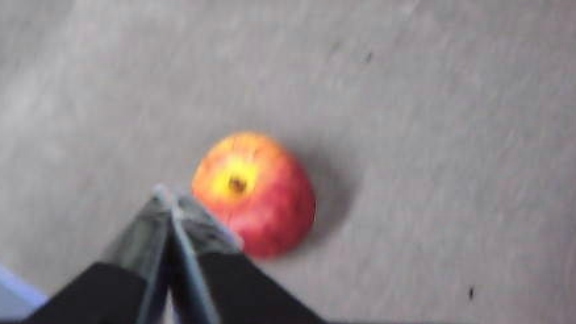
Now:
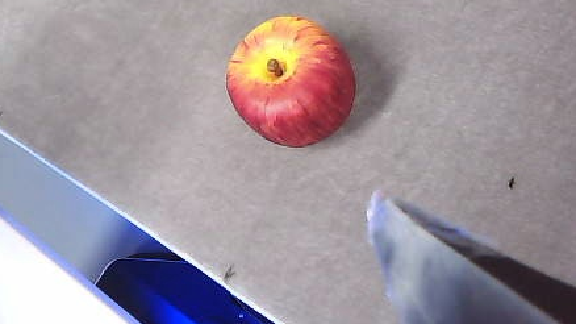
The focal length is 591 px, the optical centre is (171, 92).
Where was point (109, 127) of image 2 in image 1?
[77, 246]
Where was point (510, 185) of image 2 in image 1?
[470, 295]
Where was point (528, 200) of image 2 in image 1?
[488, 310]
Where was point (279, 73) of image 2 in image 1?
[240, 189]
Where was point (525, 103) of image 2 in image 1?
[476, 214]
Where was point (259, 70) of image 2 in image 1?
[222, 186]
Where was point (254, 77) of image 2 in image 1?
[217, 192]
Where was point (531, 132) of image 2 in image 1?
[485, 242]
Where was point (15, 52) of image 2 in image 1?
out of view
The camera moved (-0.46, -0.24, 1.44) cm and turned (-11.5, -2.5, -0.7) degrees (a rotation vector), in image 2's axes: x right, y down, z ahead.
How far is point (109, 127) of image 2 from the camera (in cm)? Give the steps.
In image 1: (77, 246)
Lens distortion: small
Corrected for the turn = (77, 246) rotated by (11.5, 2.5, 0.7) degrees = (105, 123)
Parallax in x = 105 − 109 = -4 px, too small to triangulate
Estimated depth ≈ 42.1 cm
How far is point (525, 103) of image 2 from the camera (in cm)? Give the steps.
In image 1: (476, 214)
Lens distortion: small
Corrected for the turn = (476, 214) rotated by (11.5, 2.5, 0.7) degrees = (502, 99)
Parallax in x = 502 − 525 = -23 px
Pixels from centre = 502 − 171 = 331 px
Depth = (focal length × move right − pixels from centre × move ahead) ÷ parallax = (591 × (-0.46) − 331 × 1.44) ÷ (-23) = (-271.86 − 476.64) ÷ (-23) = -748.5 ÷ (-23) = 32.5 cm
